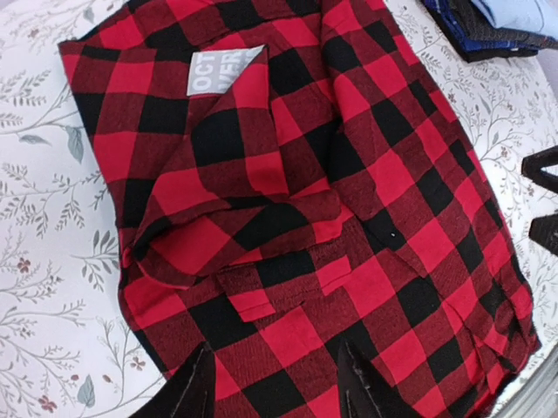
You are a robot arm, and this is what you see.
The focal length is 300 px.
<question>how far to the grey neck label at (219, 70) from gripper tips in each direction
[centimetres] Roughly is fine.</question>
<answer>It needs 5 cm to the left, 9 cm up and 20 cm forward.</answer>
